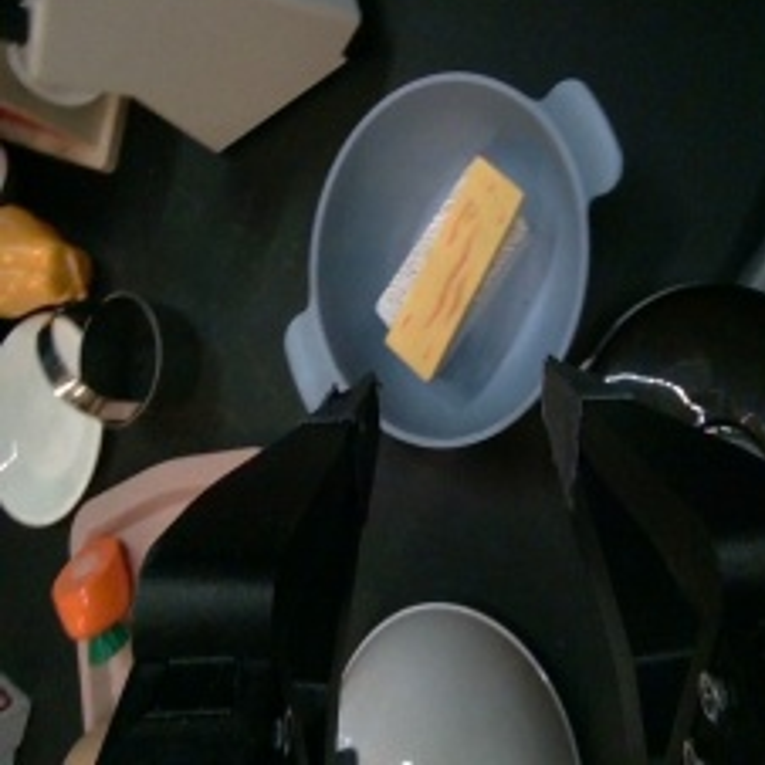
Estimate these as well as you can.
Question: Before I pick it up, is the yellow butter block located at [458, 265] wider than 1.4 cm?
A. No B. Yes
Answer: B

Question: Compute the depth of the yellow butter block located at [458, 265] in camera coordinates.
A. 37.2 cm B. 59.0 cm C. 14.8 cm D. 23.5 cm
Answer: D

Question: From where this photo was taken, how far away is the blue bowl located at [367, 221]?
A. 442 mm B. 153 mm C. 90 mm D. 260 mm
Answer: D

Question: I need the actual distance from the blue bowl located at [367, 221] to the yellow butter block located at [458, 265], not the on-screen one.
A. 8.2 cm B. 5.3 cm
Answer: B

